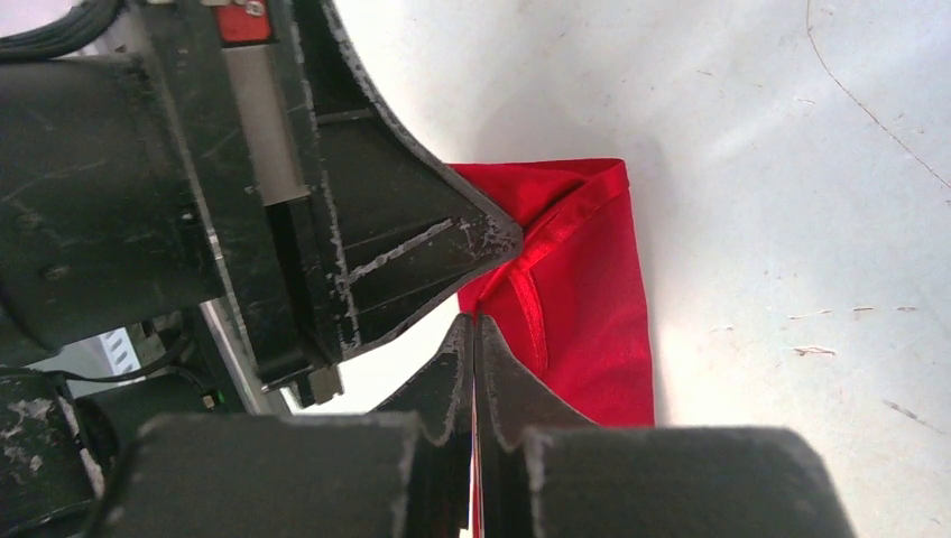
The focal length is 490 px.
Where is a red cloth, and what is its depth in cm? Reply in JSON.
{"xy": [563, 297], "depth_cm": 18.6}
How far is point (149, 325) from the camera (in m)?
0.327
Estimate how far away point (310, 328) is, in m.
0.119
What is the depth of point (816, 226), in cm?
16.3
